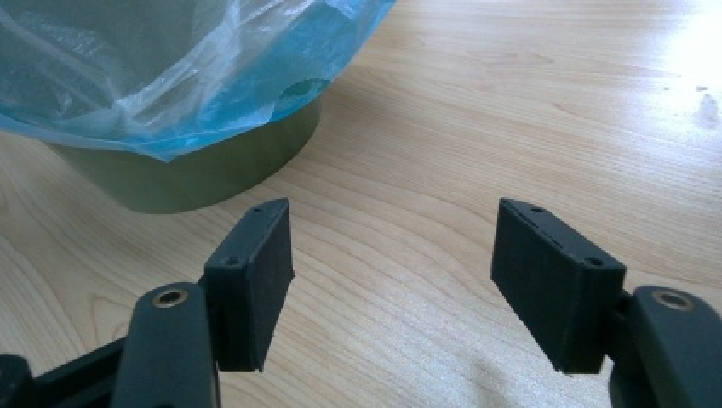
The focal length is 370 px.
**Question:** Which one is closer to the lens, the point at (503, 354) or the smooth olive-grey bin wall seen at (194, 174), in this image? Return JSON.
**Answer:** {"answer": "point at (503, 354)"}

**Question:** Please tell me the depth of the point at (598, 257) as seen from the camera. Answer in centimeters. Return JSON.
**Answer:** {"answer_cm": 7.0}

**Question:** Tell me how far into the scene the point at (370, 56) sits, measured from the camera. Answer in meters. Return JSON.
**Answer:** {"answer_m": 0.307}

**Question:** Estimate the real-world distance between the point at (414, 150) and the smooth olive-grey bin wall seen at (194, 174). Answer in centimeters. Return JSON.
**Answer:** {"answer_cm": 12.3}

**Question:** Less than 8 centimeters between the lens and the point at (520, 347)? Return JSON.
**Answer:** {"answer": false}

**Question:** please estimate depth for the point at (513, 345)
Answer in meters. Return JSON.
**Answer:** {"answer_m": 0.135}

